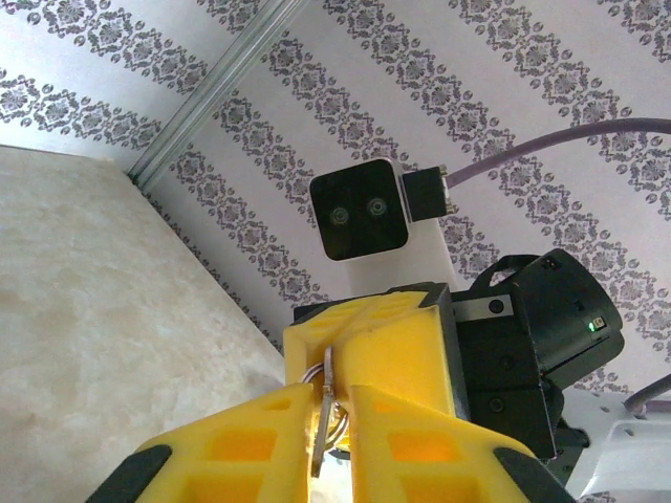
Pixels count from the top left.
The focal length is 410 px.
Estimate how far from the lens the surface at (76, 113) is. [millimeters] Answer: about 587 millimeters
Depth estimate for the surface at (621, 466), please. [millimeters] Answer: about 264 millimeters
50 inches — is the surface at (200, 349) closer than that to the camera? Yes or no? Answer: yes
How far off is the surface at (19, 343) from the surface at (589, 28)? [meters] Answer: about 0.807 meters
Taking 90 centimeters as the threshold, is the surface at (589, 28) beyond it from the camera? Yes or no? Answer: no
